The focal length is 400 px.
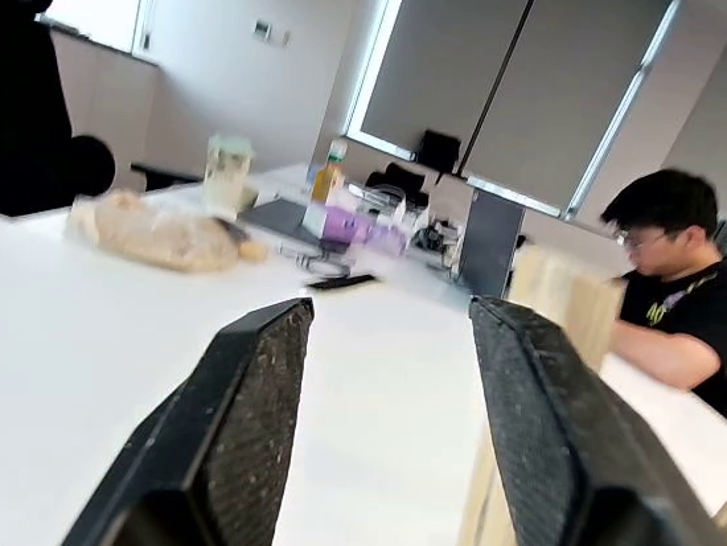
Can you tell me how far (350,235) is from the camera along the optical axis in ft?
2.91

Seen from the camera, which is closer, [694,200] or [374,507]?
[374,507]

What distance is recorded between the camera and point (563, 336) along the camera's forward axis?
0.224 ft

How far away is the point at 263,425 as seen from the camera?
0.07 m

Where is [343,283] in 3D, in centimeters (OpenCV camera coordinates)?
(-3.5, 1.9, 69.4)

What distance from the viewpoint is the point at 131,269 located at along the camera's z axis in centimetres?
50.0

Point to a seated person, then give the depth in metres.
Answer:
[678, 290], 0.956 metres

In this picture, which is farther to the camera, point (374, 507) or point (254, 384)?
point (374, 507)

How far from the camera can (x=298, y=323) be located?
0.09 m

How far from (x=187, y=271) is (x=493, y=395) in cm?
53.3

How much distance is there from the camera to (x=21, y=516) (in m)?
0.21

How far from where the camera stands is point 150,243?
0.53 m

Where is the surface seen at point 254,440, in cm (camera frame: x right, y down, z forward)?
(-1.7, 2.7, 6.4)

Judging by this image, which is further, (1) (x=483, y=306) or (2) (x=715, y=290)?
(2) (x=715, y=290)

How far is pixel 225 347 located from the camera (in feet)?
0.23

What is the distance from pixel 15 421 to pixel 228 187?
2.009 ft

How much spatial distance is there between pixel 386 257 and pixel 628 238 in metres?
0.61

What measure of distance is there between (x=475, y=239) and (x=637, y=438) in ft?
3.08
